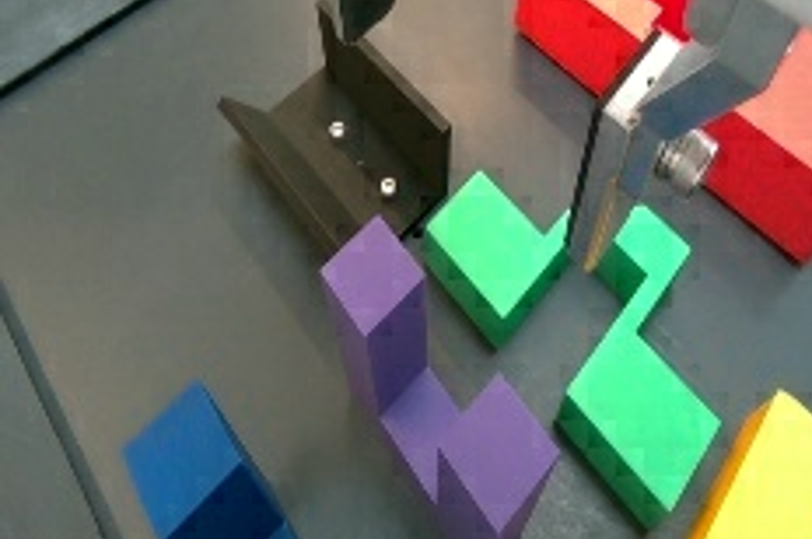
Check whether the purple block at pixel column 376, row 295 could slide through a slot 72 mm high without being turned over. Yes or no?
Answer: No.
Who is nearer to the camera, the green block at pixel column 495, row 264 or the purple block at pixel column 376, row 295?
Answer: The nearer one is the purple block.
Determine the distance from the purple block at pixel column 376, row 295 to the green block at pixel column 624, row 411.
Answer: Roughly 134 mm.
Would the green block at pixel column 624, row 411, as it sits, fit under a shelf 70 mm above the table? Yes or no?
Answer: Yes.
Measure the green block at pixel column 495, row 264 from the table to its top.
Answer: Its top is 30 mm up.
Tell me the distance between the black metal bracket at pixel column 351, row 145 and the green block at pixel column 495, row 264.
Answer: 124 mm or so.
